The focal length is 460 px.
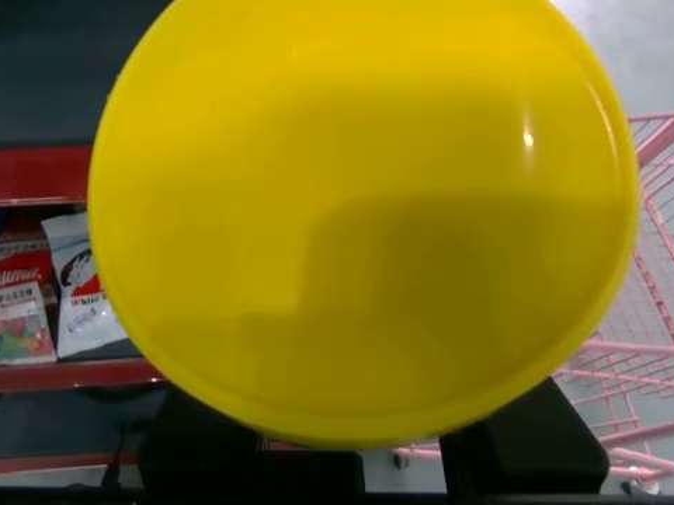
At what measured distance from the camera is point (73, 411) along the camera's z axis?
0.98m

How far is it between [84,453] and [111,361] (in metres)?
0.46

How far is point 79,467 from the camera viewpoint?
995mm

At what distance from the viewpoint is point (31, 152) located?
0.29 m

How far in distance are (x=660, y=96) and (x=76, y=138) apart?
231.1cm

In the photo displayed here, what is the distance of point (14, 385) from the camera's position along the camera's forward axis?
0.64 m

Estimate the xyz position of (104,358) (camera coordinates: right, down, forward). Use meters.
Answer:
(-0.345, 0.157, 0.653)

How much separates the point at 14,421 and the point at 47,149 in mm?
952

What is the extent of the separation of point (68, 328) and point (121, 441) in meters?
0.44

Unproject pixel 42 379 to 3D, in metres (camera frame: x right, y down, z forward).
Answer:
(-0.436, 0.189, 0.646)

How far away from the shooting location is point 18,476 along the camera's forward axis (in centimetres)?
98.6

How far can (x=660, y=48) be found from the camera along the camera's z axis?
209.3 cm

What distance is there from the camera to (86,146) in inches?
11.79

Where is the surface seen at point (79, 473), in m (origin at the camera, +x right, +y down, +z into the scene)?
(-0.587, 0.505, 0.998)

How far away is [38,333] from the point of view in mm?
644

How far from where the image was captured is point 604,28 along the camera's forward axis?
6.962ft

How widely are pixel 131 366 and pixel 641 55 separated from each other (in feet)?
7.80
